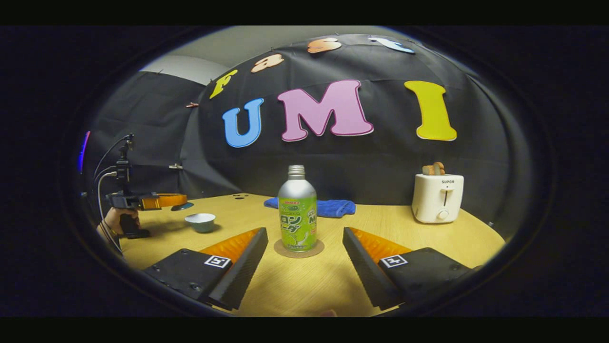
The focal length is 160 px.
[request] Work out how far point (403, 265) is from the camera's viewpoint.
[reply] 6.2 cm
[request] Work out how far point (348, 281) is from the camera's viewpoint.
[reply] 15.9 cm
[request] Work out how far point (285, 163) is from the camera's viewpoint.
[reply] 68.1 cm
